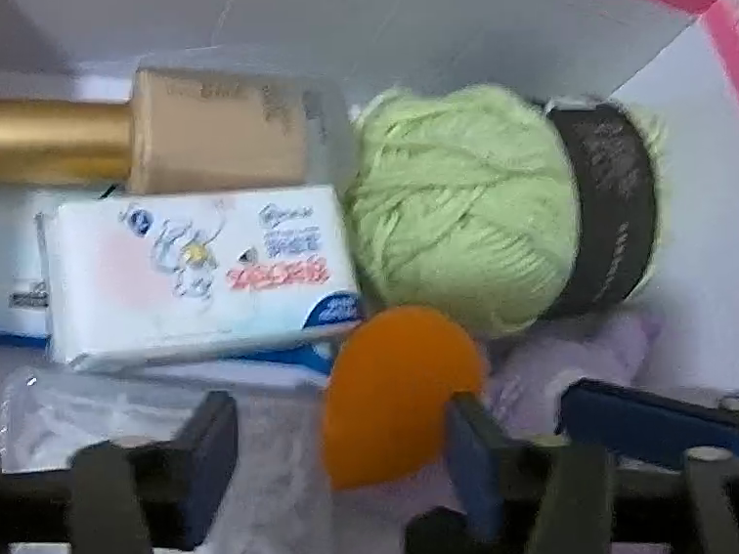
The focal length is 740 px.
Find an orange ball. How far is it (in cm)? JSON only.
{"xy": [400, 369], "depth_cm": 18.4}
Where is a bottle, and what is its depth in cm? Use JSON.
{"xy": [188, 131], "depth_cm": 19.4}
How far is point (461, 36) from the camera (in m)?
0.234
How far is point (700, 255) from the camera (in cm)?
23.8
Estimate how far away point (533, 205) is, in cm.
20.0
